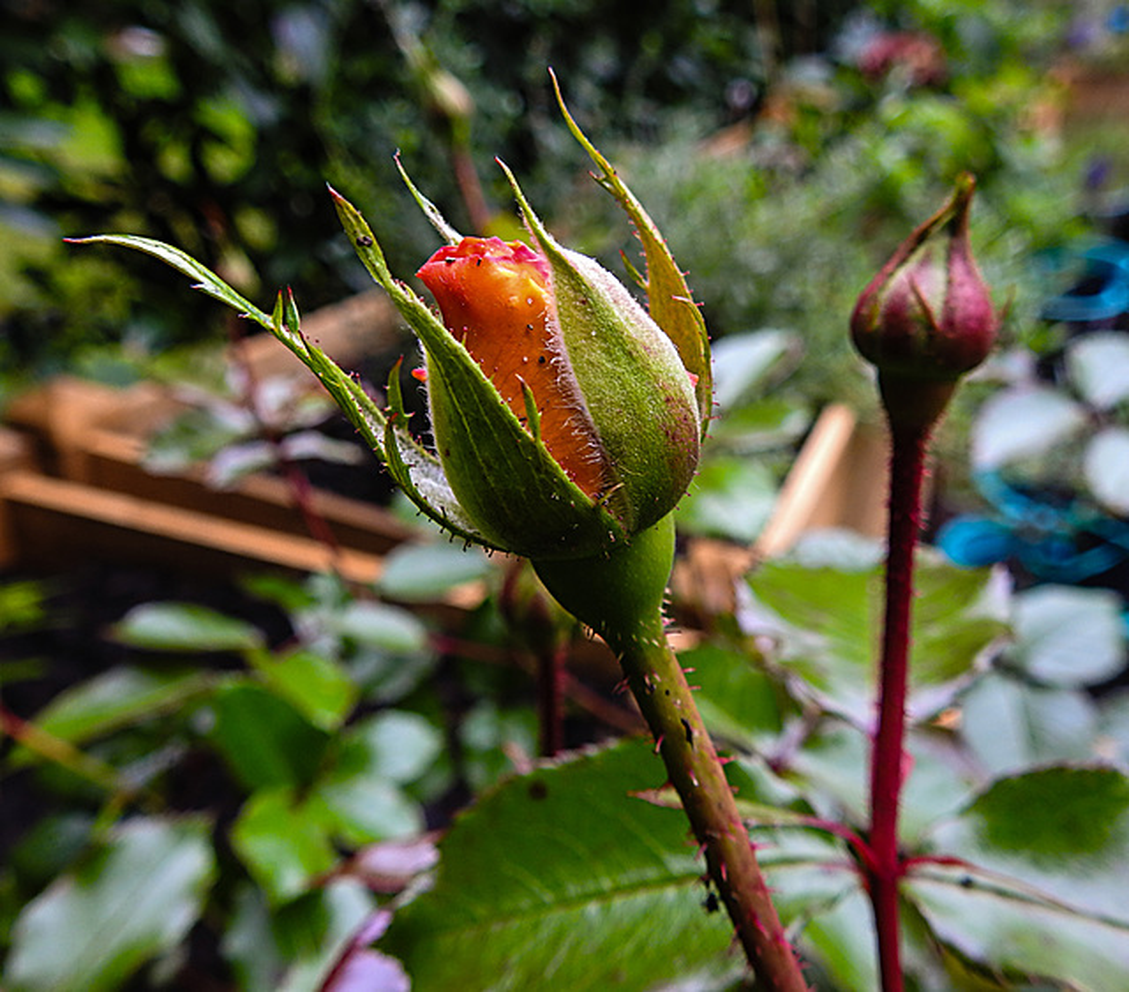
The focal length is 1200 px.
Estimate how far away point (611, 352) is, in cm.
11.3
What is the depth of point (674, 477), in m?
0.114
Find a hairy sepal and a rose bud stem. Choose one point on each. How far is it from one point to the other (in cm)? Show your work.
Hairy sepal: pixel (489, 440), depth ≈ 10.9 cm
Rose bud stem: pixel (678, 731), depth ≈ 11.2 cm
Offset across the image ≈ 3.2 cm
Depth offset = 11.2 − 10.9 = 0.3 cm
Total distance = √(offset across the image² + depth offset²) = √(3.2² + 0.3²) = 3.2 cm
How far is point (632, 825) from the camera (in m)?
0.167
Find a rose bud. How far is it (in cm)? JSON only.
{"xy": [547, 389], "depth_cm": 11.3}
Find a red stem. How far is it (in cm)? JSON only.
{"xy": [895, 699], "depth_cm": 15.4}
